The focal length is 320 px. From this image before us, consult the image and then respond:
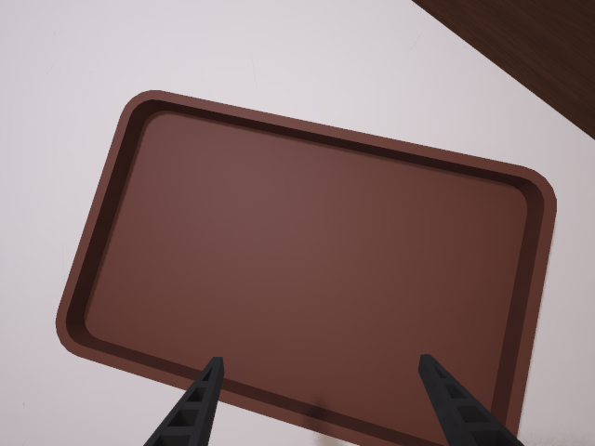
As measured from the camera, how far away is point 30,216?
0.249 metres

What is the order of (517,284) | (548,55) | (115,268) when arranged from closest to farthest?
1. (517,284)
2. (115,268)
3. (548,55)

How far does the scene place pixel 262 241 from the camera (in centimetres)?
22.9

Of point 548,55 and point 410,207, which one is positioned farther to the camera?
point 548,55

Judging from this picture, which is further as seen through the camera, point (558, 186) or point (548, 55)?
point (548, 55)

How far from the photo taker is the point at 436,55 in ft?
0.782

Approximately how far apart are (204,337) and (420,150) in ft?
0.647

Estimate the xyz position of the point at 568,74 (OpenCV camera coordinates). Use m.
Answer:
(0.816, -0.447, 0.950)

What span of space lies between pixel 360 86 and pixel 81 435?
327 mm

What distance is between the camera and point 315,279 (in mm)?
223

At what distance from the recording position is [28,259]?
0.804ft

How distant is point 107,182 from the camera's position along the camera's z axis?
8.89 inches

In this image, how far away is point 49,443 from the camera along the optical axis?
0.227 m

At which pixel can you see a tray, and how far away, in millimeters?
(309, 268), 224 millimeters

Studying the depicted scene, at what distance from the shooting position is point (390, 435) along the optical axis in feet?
0.654

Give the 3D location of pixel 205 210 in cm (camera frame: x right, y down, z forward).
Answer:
(-6.8, -0.9, 23.5)

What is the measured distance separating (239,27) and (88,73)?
0.427ft

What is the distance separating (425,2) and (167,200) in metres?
1.158
